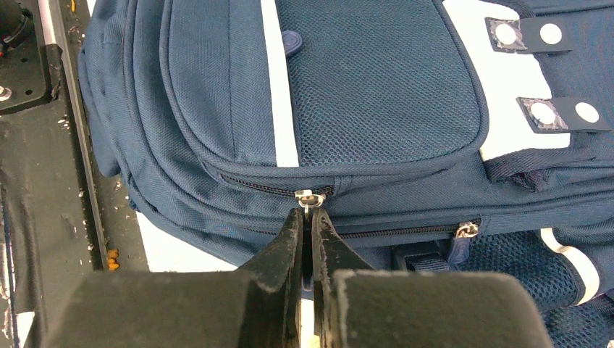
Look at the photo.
Give me the range from the camera to the spot at column 505, row 214.
1: 25.5 cm 2: 16.4 cm 3: 10.5 cm 4: 39.6 cm
2

Say which is more distant from the camera: the spot at column 321, row 23 or the spot at column 33, row 304.
1: the spot at column 321, row 23 2: the spot at column 33, row 304
2

The spot at column 287, row 88 is how far from the camera?
1: 3.0 cm 2: 6.5 cm 3: 29.4 cm 4: 13.8 cm
4

How far off is the spot at column 468, row 178 from whoever took this picture?
1: 70.2 cm 2: 149.6 cm 3: 32.9 cm 4: 15.5 cm
4

What's the distance to the spot at column 176, row 193 from the camera position?
1: 3.2 cm 2: 13.7 cm 3: 1.5 cm 4: 6.6 cm
2

